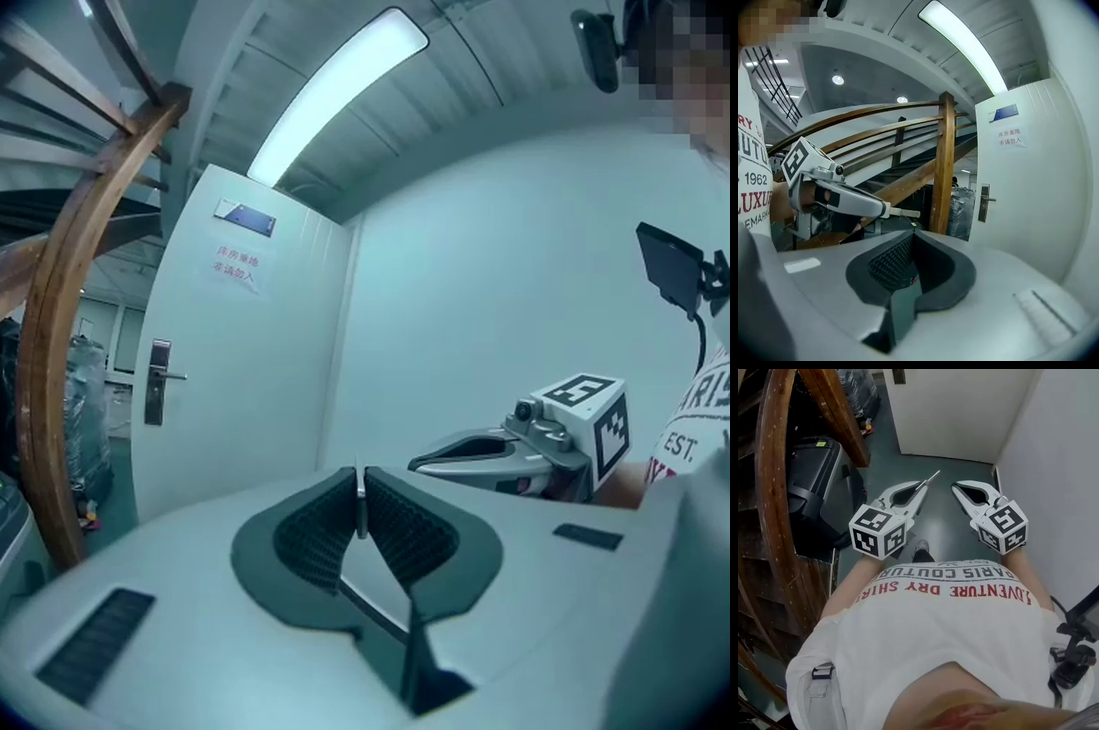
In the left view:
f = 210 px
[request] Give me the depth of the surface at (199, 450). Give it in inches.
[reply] 30.2 inches
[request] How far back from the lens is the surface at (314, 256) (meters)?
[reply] 1.106 meters
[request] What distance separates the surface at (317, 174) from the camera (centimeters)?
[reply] 131.0 centimeters
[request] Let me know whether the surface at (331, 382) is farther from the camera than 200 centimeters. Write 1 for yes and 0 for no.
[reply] 0
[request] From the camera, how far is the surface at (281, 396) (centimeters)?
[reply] 102.2 centimeters
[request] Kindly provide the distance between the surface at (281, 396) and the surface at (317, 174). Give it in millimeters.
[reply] 1644 millimeters
